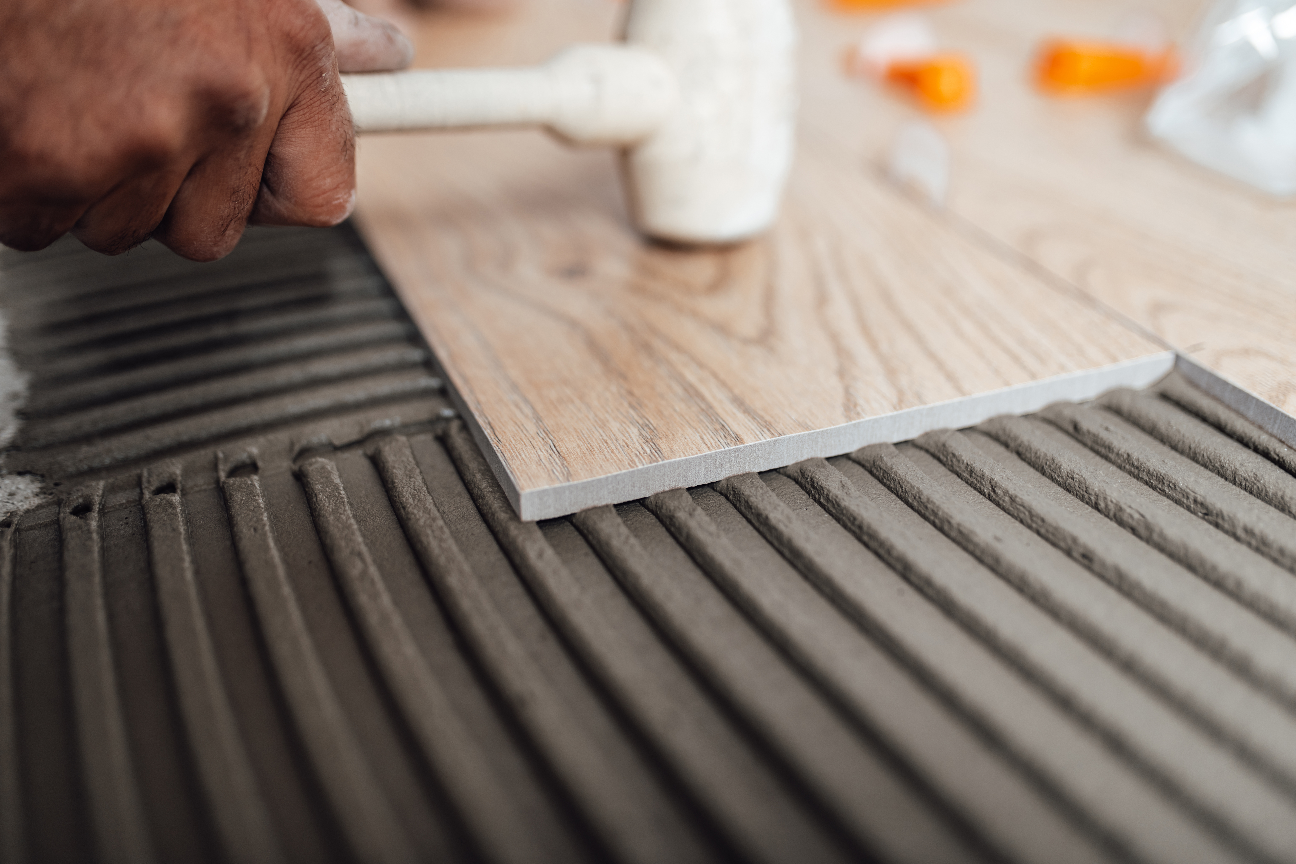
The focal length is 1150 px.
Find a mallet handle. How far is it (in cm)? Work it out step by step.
Location: (526, 97)
Endpoints: (348, 100), (674, 92)
Apparent size = √((674 − 348)² + (100 − 92)²) = 326 px
True size ≈ 13.0 cm
Distance from the camera = focal length × true size ÷ apparent size = 1150 × 13.0 ÷ 326 = 45.9 cm
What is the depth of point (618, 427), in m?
0.401
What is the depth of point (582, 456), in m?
0.384
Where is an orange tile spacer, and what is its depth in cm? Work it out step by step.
Location: (1099, 66)
Endpoints: (1036, 67), (1177, 65)
Apparent size = √((1177 − 1036)² + (67 − 65)²) = 141 px
True size ≈ 8.7 cm
Distance from the camera = focal length × true size ÷ apparent size = 1150 × 8.7 ÷ 141 = 71.0 cm
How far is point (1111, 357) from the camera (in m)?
0.436
